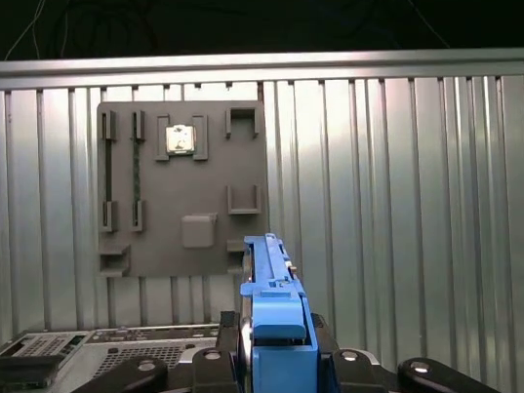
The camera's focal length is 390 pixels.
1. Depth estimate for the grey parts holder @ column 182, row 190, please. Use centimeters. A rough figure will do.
It's 48 centimeters away.
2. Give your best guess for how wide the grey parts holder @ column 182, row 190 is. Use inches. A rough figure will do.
Maybe 8 inches.
